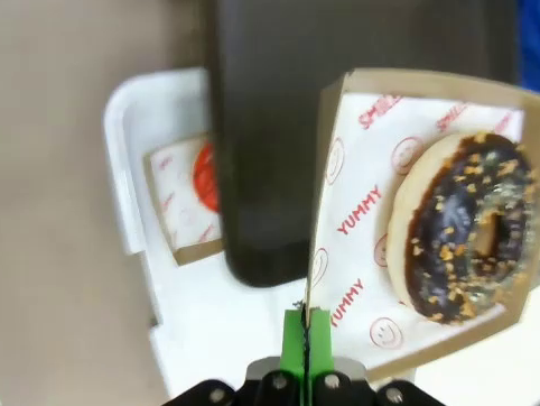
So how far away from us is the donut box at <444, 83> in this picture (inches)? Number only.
6.0
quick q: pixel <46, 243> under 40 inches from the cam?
Yes
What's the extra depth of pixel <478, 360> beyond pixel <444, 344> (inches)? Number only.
24.4
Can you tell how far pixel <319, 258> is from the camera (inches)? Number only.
6.3
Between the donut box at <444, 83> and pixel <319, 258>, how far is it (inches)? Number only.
3.5
